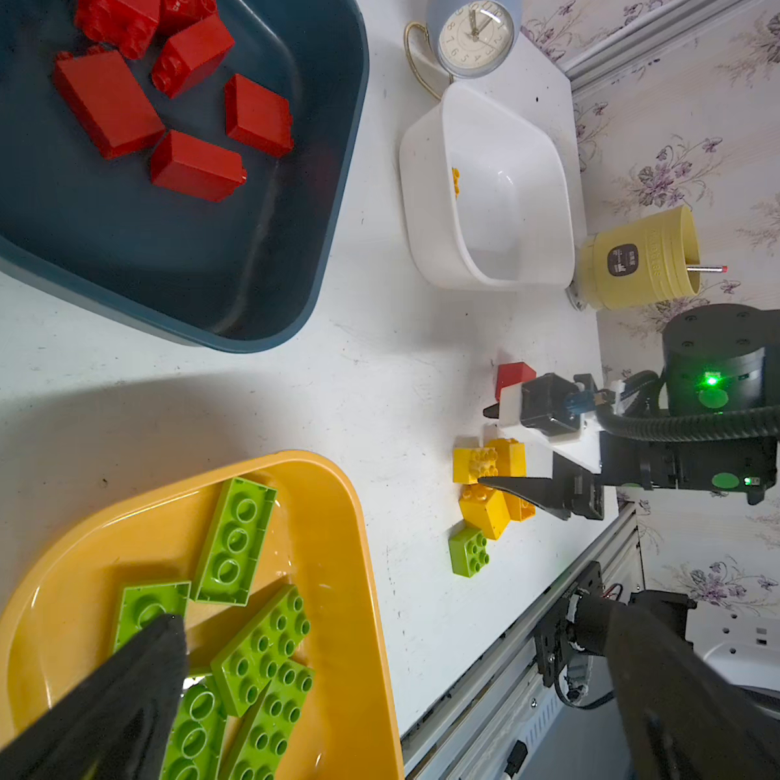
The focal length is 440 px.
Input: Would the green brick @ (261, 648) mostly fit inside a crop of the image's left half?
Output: Yes.
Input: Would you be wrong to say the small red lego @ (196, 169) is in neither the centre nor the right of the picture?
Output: No.
